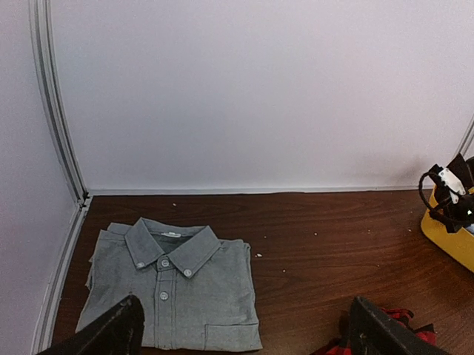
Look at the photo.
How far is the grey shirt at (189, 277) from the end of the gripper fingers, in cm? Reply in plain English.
Straight-line range from the fingertips to the grey shirt at (189, 277): 28.7cm.
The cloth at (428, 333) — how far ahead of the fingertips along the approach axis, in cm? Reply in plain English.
Measured along the approach axis, the fingertips are short of the cloth at (428, 333) by 7.7cm.
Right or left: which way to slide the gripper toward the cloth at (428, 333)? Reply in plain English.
Compared with the jaws, the cloth at (428, 333) is off to the right.
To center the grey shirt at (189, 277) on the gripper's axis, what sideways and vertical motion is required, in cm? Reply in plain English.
The in-plane displacement from the gripper axis to the grey shirt at (189, 277) amounts to 8.4cm left and 18.7cm down.
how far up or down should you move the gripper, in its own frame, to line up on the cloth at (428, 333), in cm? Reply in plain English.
The TCP, moving up or down in the gripper's frame to center on the cloth at (428, 333), needs to go 21.2cm down.
